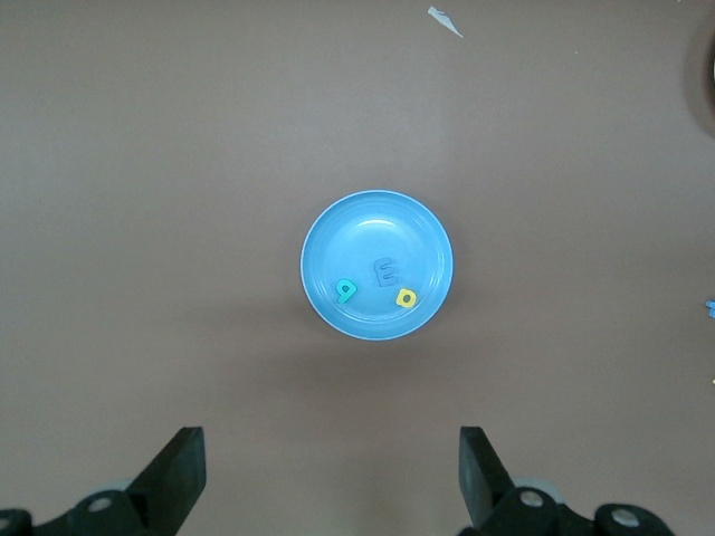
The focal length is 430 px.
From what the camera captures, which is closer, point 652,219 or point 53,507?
point 652,219

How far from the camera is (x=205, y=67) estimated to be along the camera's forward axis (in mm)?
543

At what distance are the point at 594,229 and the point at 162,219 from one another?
22.80 inches

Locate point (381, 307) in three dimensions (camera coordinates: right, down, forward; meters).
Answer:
(0.028, 0.047, 0.586)

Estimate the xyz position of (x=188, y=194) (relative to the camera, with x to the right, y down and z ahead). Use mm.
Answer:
(-227, -102, 566)

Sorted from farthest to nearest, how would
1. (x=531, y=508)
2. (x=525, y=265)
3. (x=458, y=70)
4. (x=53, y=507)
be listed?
(x=53, y=507), (x=525, y=265), (x=458, y=70), (x=531, y=508)

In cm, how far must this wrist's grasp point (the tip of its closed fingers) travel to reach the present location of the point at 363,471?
51.7

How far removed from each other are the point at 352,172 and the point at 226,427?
0.40m

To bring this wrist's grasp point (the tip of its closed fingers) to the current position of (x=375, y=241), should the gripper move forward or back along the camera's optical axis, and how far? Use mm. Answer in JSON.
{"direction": "forward", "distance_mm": 411}

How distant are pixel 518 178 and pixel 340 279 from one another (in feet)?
0.89

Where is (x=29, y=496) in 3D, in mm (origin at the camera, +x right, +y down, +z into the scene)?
(-480, 324, 624)

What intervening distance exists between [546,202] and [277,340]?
408 mm

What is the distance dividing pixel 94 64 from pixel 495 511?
2.150 feet

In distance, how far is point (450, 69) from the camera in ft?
1.80

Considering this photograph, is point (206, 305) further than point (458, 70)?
Yes

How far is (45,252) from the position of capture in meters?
0.57

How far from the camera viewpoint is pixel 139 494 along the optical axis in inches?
4.46

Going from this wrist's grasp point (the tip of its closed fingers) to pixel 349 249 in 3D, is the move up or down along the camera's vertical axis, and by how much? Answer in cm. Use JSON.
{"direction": "up", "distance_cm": 9.3}

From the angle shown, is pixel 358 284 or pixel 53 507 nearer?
pixel 358 284

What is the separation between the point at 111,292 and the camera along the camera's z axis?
1.914ft

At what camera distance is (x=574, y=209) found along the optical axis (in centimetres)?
57.8

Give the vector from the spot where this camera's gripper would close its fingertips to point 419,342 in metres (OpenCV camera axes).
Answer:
(0.091, 0.034, 0.437)

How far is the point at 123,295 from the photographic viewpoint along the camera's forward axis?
58.5cm

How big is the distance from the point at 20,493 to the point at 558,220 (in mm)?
851

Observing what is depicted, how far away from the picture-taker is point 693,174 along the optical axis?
1.881 ft

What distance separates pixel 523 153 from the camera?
566mm

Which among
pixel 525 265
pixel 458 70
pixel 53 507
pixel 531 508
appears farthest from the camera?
pixel 53 507
